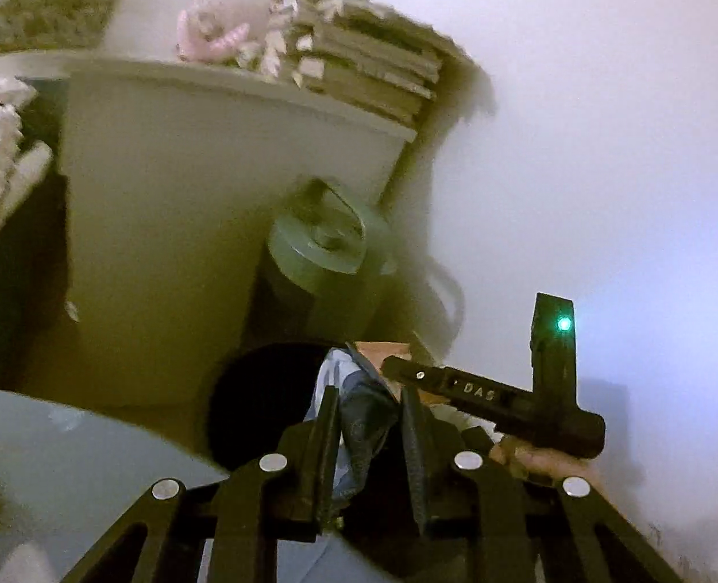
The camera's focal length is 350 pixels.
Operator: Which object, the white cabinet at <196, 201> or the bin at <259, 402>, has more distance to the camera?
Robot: The white cabinet
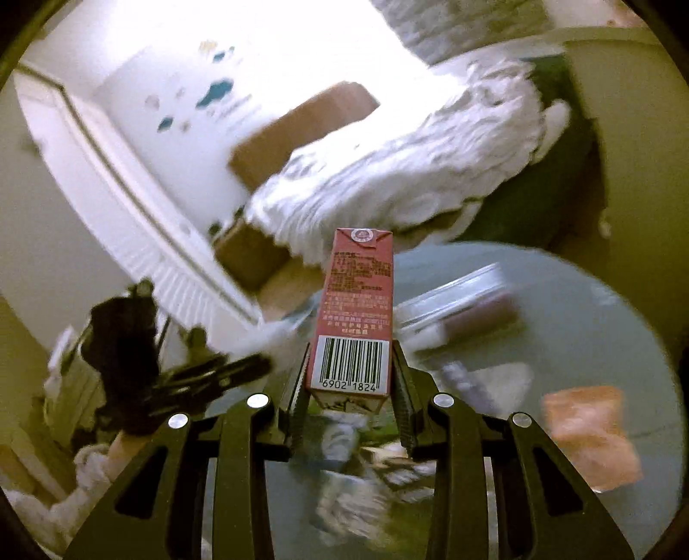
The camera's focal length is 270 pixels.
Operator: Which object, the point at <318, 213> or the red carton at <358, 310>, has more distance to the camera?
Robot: The point at <318, 213>
